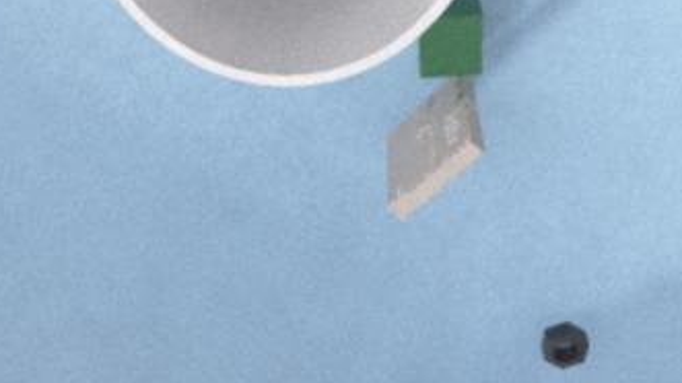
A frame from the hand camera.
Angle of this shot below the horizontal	58 deg
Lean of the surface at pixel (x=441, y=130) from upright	0 deg
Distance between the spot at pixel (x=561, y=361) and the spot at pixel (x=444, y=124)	154 millimetres
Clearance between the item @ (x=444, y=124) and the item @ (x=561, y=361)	121 millimetres
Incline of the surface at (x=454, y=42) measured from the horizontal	0 deg
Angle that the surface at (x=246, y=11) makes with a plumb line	1 deg
